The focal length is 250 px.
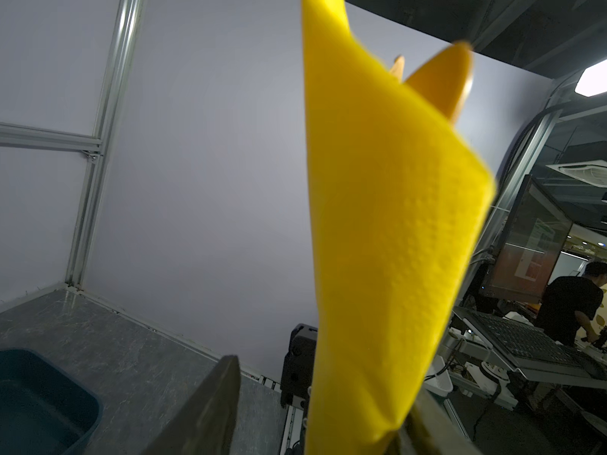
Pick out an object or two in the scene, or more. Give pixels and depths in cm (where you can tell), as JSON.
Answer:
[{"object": "utensils", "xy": [445, 79]}, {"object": "dark blue tray", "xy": [15, 393], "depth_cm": 46.6}]

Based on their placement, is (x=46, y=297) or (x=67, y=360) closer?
(x=67, y=360)

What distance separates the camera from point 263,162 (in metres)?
0.676

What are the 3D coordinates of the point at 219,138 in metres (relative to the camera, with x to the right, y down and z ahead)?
(-0.222, -0.223, 0.679)

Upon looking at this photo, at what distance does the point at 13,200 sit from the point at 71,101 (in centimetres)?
24.6

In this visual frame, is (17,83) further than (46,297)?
No

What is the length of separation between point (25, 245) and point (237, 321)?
1.810 feet

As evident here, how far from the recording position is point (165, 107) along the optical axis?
68.4cm

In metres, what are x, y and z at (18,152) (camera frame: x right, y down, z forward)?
(-0.610, -0.150, 0.549)

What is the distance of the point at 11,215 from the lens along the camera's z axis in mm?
583

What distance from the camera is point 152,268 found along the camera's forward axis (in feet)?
2.495

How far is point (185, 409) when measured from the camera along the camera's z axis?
0.230 ft

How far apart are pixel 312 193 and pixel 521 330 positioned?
86.8 cm

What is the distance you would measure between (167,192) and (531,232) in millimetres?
890

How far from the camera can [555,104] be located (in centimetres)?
54.9

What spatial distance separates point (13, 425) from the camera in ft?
1.409

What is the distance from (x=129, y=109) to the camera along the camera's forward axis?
698 mm

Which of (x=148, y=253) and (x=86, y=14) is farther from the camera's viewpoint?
(x=148, y=253)
